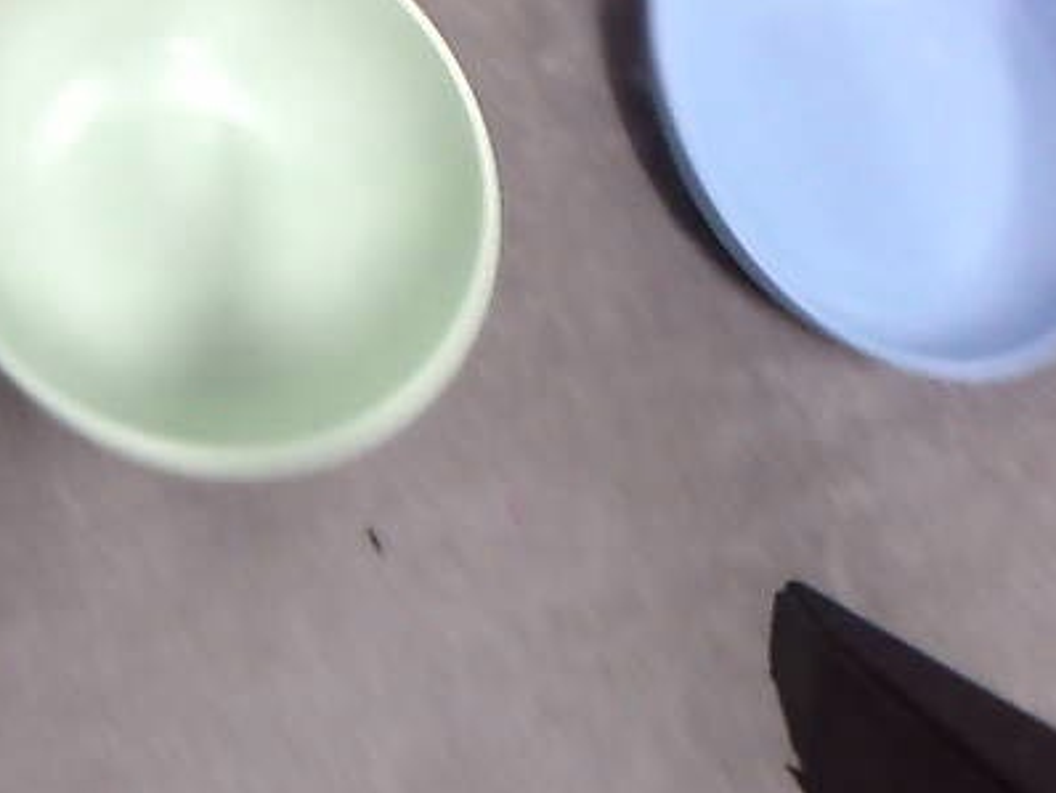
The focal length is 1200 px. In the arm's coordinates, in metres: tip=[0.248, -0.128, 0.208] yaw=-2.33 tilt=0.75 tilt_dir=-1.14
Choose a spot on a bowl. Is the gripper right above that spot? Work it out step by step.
Bowl: at (202, 176)
Where the gripper would land: (127, 699)
Gap right in the image ≈ 0.010 m
Gap up in the image ≈ 0.132 m
Image right, in the arm's axes = (cos(yaw), sin(yaw)) = (cos(-2.33), sin(-2.33)) = (-0.688, -0.725)
Image up, in the arm's axes = (-sin(yaw), cos(yaw)) = (0.725, -0.688)
Move = gap right × image right + gap up × image up = 0.010 × (-0.688, -0.725) + 0.132 × (0.725, -0.688) = (0.089, -0.098) m
Goal = tip + move = (0.248, -0.128) + (0.089, -0.098) = (0.337, -0.226) m
Distance to move = √(0.089² + (-0.098)²) = 0.132 m
Lined up (within 0.02 m)? 0.132 ≥ 0.02, so no
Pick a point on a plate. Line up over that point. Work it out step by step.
Plate: at (892, 83)
Where the gripper would land: (127, 699)
Gap right in the image ≈ 0.257 m
Gap up in the image ≈ 0.210 m
Image right, in the arm's axes = (cos(yaw), sin(yaw)) = (cos(-2.33), sin(-2.33)) = (-0.688, -0.725)
Image up, in the arm's axes = (-sin(yaw), cos(yaw)) = (0.725, -0.688)
Move = gap right × image right + gap up × image up = 0.257 × (-0.688, -0.725) + 0.210 × (0.725, -0.688) = (-0.025, -0.331) m
Goal = tip + move = (0.248, -0.128) + (-0.025, -0.331) = (0.223, -0.459) m
Distance to move = √((-0.025)² + (-0.331)²) = 0.332 m
Lined up before moving (within 0.02 m)? 0.332 ≥ 0.02, so no
